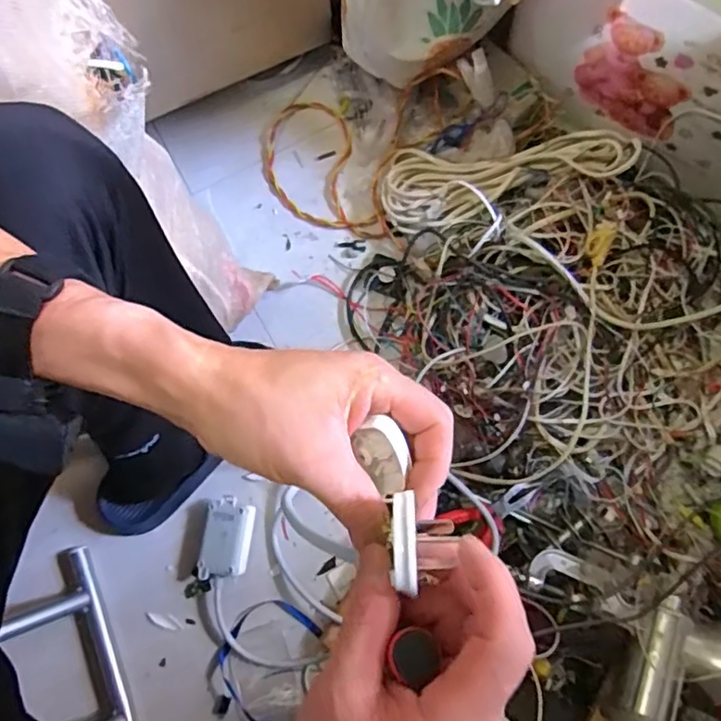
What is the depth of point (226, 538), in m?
0.683
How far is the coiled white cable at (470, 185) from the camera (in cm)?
75.1
